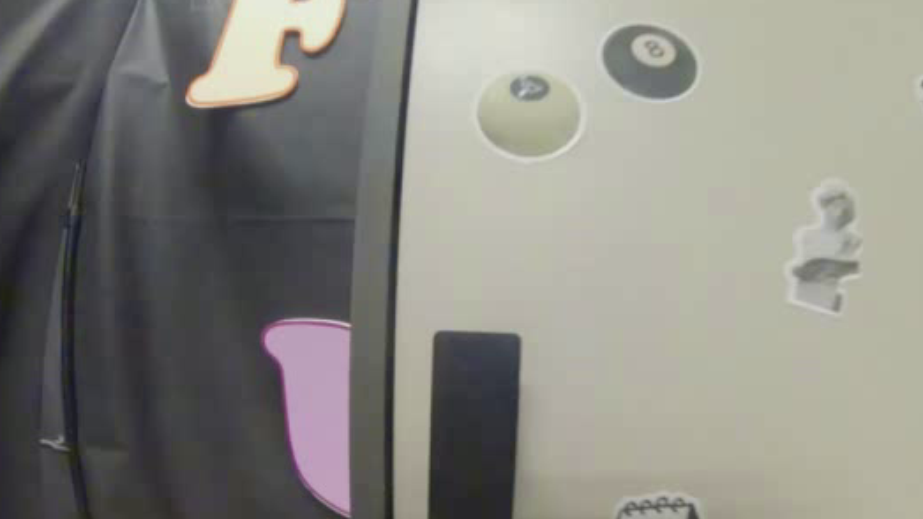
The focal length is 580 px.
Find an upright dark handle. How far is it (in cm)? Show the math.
Location: (472, 491)
Endpoints: (427, 493), (513, 496)
Size in the image = sqrt((513 - 427)**2 + (496 - 493)**2) = 86 px
True size ~ 3.3 cm
Depth = focal length * true size / size in the image = 580 * 3.3 / 86 = 22.3 cm
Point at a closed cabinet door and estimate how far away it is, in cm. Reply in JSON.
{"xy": [729, 383], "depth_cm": 20.9}
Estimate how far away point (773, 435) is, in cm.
20.9
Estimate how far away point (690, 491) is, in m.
0.211
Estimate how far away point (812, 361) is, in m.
0.207
